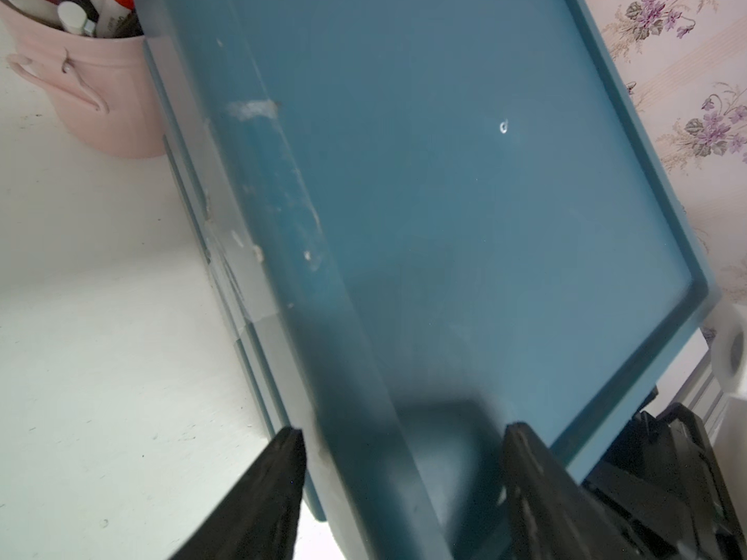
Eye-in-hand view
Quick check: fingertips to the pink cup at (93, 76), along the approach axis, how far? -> 14.2 centimetres along the approach axis.
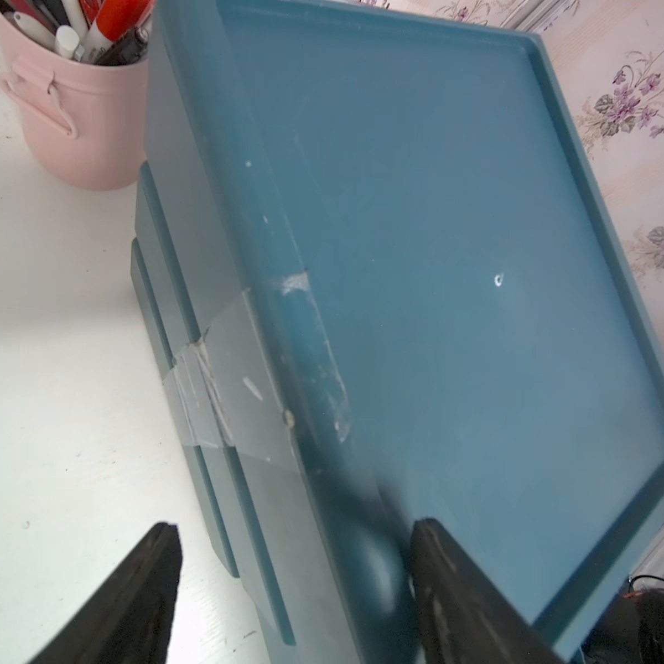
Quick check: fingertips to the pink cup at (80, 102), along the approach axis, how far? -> 18.7 centimetres along the approach axis.
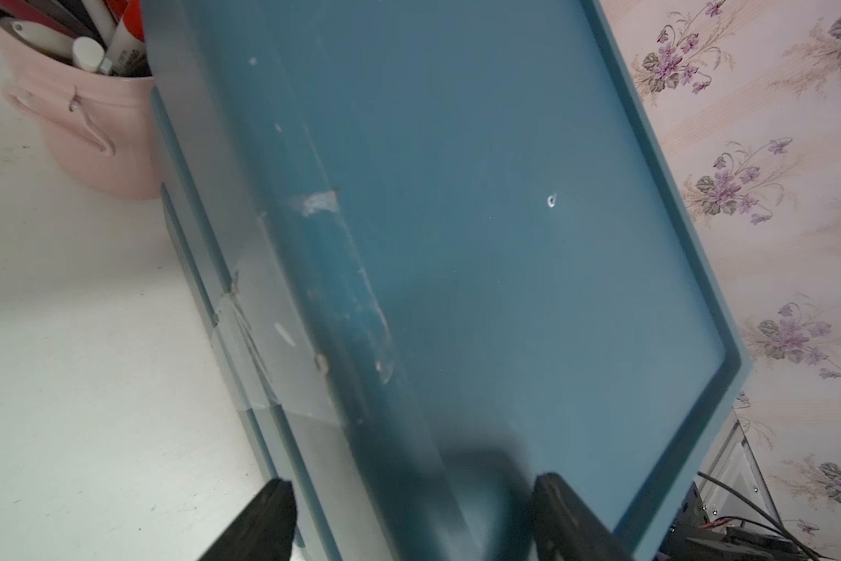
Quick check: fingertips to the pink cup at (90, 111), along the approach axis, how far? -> 12.7 centimetres along the approach axis.
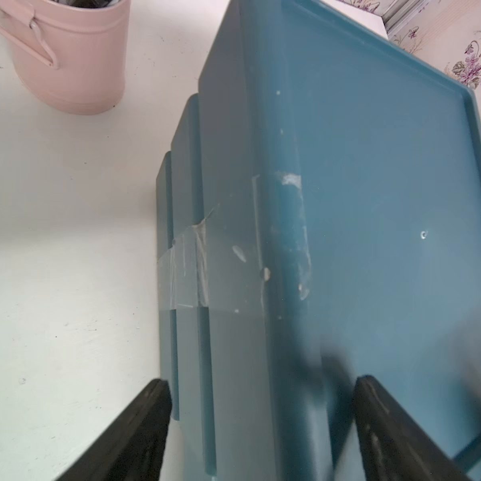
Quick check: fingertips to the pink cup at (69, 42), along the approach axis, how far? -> 17.0 centimetres along the approach axis.
